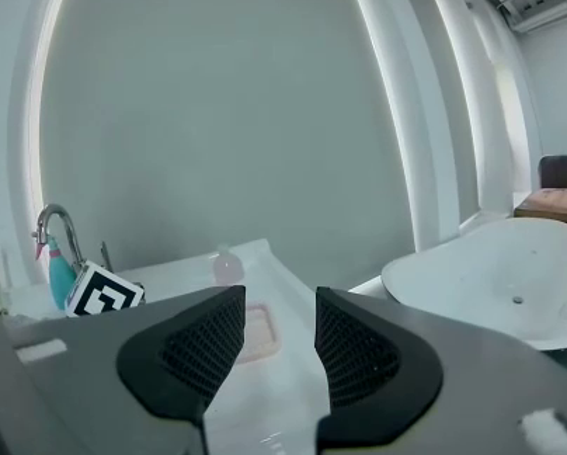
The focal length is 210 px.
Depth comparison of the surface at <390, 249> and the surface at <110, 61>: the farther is the surface at <390, 249>.
